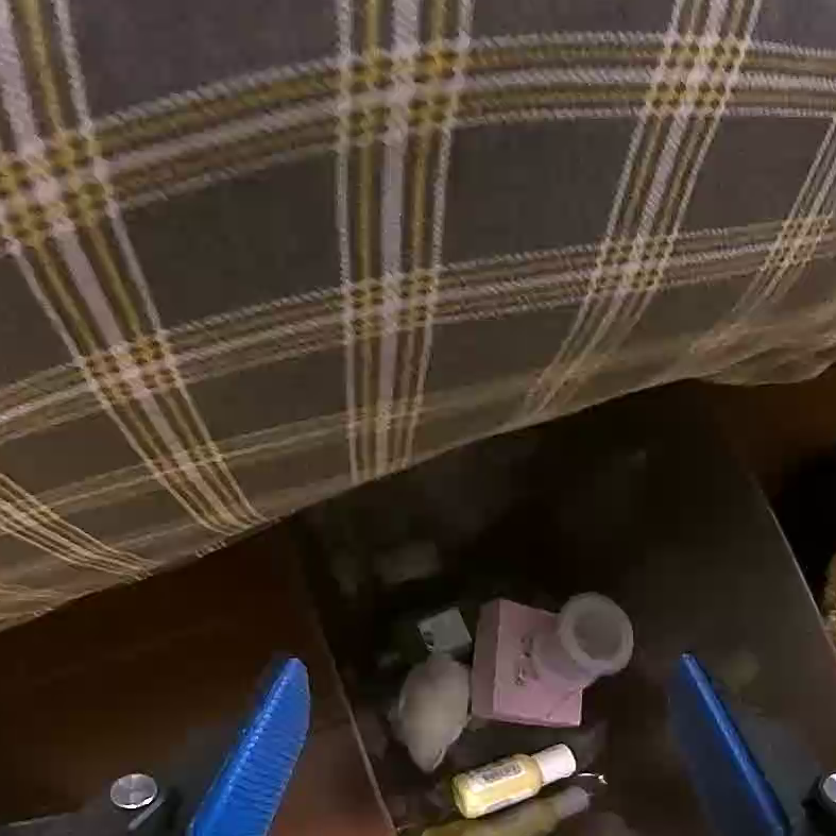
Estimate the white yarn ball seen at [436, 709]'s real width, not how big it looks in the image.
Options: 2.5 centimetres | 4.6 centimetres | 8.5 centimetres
4.6 centimetres
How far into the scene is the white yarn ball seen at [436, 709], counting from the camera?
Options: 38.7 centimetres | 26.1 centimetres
38.7 centimetres
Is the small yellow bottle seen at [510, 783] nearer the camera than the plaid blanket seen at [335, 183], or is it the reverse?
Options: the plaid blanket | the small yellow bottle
the plaid blanket
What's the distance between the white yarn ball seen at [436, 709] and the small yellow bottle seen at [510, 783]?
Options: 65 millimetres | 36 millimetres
65 millimetres
